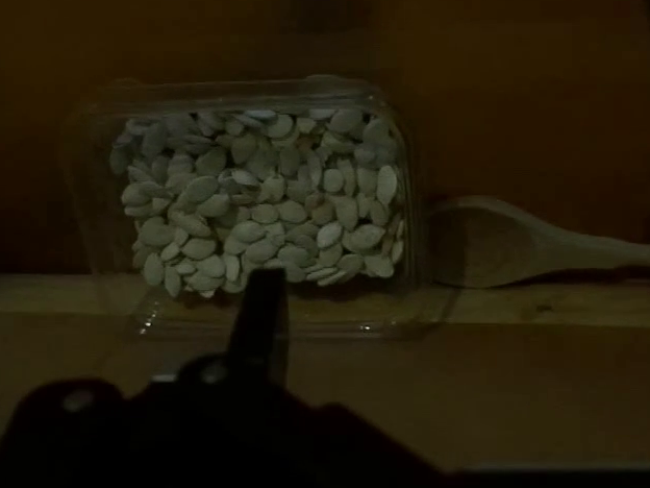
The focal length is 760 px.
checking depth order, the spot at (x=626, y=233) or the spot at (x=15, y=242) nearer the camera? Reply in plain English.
The closer one is the spot at (x=626, y=233).
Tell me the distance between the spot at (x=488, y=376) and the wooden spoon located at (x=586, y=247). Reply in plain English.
9.8 cm or so.
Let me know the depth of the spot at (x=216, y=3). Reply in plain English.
Its depth is about 40.4 cm.
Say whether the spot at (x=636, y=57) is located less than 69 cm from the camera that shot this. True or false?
True
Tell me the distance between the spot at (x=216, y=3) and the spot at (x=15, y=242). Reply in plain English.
Around 22.6 cm, point to point.
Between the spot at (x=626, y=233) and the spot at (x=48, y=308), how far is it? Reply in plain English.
Just about 35.5 cm.
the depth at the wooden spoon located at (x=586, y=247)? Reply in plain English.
Around 42.7 cm.
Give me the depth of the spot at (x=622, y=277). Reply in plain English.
It's 43.4 cm away.
